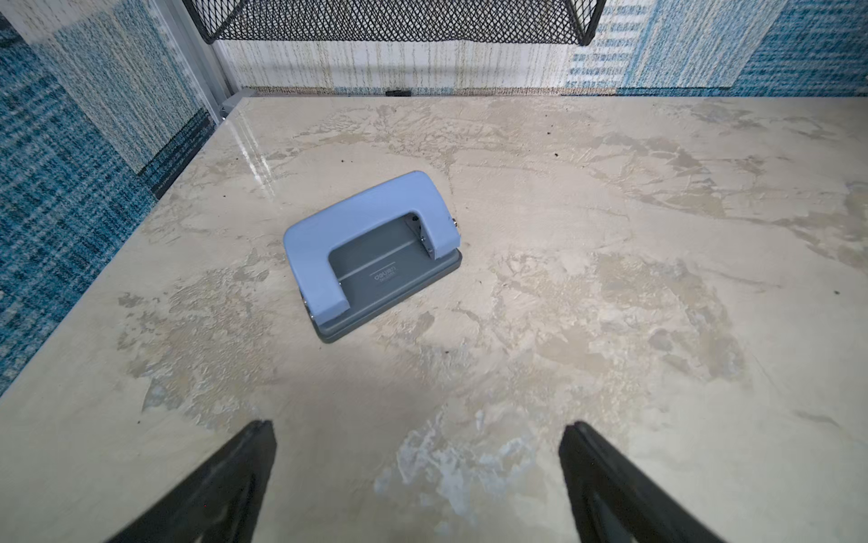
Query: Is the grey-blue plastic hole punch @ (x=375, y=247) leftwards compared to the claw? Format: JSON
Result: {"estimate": true}
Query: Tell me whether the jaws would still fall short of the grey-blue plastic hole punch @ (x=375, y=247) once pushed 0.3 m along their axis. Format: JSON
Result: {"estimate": false}
